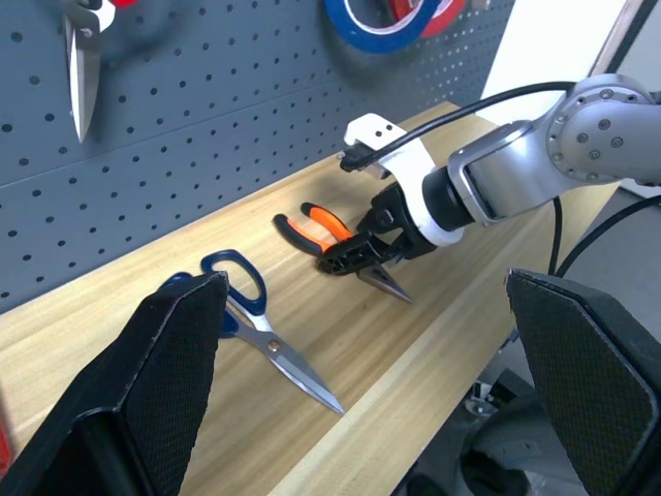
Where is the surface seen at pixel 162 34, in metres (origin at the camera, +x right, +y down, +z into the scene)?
(-0.123, -0.161, 0.296)

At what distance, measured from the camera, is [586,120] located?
0.732 ft

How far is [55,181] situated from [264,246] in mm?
178

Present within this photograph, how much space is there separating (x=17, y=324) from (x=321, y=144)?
36.9cm

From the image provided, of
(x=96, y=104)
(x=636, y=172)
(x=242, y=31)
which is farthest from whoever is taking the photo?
(x=242, y=31)

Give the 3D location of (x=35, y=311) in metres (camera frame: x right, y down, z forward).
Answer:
(-0.233, 0.047, 0.319)

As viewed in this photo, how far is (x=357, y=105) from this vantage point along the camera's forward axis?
530 millimetres

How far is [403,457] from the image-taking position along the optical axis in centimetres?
27.7

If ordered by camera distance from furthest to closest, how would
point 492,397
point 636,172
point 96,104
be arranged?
point 492,397 → point 96,104 → point 636,172

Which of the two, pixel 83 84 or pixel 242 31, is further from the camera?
pixel 242 31

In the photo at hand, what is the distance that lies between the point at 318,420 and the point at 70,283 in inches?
9.32

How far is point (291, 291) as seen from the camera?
1.190 ft

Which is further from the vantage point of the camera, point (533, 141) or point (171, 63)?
point (171, 63)

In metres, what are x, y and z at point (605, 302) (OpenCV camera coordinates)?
(0.054, 0.010, 0.077)

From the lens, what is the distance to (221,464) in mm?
259

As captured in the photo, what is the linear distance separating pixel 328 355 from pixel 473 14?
1.866ft

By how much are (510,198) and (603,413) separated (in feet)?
0.725

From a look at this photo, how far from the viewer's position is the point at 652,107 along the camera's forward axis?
0.681 feet

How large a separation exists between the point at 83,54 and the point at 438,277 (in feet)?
1.077

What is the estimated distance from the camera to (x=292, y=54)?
40.0cm

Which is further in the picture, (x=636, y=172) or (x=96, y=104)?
(x=96, y=104)

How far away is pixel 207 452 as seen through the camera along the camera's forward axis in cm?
26.3

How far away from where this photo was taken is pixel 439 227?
31.7 cm
